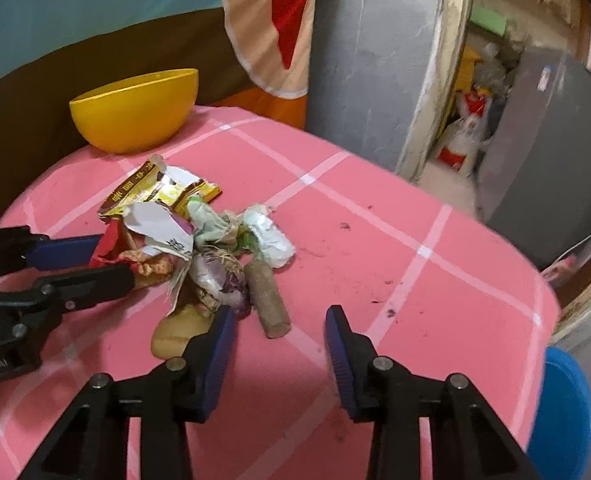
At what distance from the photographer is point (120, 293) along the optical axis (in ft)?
0.356

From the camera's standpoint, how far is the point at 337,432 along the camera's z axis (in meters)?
0.092

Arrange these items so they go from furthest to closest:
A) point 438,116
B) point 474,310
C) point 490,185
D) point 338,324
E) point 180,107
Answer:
point 490,185
point 438,116
point 180,107
point 474,310
point 338,324

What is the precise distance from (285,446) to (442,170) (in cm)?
145.7

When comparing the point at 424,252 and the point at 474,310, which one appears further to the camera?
the point at 424,252

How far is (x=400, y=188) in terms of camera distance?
0.699ft

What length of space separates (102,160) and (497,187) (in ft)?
3.926

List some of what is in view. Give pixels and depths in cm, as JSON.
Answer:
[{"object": "brown roll", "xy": [267, 299], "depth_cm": 12.4}]

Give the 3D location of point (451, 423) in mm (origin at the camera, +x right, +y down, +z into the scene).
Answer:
(46, 51, 51)

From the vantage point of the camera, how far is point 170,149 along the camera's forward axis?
0.695ft

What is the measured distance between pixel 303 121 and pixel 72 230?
0.432 meters

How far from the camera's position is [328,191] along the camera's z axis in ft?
0.659

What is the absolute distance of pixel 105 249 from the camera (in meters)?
0.115

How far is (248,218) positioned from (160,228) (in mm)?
49

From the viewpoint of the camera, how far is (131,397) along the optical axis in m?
0.059

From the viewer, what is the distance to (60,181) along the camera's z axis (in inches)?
6.42

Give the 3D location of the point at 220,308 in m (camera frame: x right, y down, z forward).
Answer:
(-0.034, 0.031, 0.113)

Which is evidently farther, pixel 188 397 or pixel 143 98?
pixel 143 98
